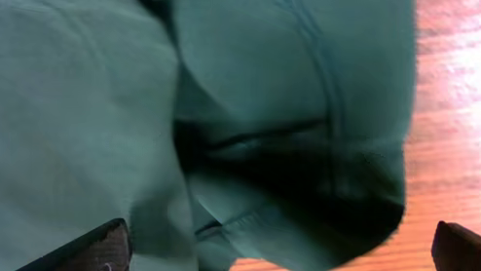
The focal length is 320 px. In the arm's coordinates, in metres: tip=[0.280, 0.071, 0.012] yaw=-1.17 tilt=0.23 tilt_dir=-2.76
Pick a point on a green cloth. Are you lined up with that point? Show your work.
Green cloth: pixel (196, 105)
Where the gripper would land: (289, 177)
Offset right in the picture ≈ -0.029 m
Offset up in the picture ≈ 0.030 m
Picture right, in the arm's axes = (cos(yaw), sin(yaw)) = (cos(-1.17), sin(-1.17)) = (0.390, -0.921)
Picture up, in the arm's axes = (-sin(yaw), cos(yaw)) = (0.921, 0.390)
Move = offset right × picture right + offset up × picture up = -0.029 × (0.390, -0.921) + 0.030 × (0.921, 0.390) = (0.016, 0.038) m
New position = tip + move = (0.280, 0.071) + (0.016, 0.038) = (0.296, 0.109) m
Length of the move = √(0.016² + 0.038²) = 0.041 m
Lined up (within 0.02 m)? 0.041 ≥ 0.02, so no
